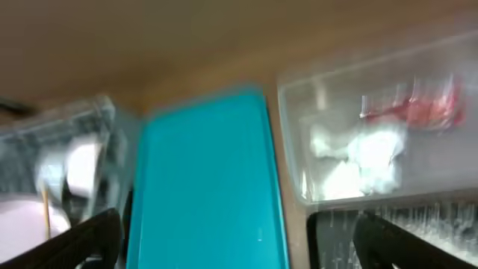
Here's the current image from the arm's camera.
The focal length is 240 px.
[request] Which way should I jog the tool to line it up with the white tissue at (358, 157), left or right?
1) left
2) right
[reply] 2
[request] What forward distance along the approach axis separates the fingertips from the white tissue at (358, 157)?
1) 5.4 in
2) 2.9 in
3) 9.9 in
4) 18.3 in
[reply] 3
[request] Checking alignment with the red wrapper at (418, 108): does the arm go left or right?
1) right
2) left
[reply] 1
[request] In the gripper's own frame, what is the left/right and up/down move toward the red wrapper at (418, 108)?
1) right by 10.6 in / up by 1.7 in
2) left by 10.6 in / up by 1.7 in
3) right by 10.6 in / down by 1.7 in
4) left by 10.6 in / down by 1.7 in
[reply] 3
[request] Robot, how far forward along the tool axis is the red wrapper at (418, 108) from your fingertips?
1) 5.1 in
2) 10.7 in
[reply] 2
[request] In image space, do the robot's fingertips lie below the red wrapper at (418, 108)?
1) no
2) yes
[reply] 2
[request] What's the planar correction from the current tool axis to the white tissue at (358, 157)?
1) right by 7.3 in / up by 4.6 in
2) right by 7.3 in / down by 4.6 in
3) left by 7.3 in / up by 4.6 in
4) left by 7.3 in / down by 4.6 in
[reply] 2
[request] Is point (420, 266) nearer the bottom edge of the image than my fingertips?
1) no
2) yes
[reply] 2
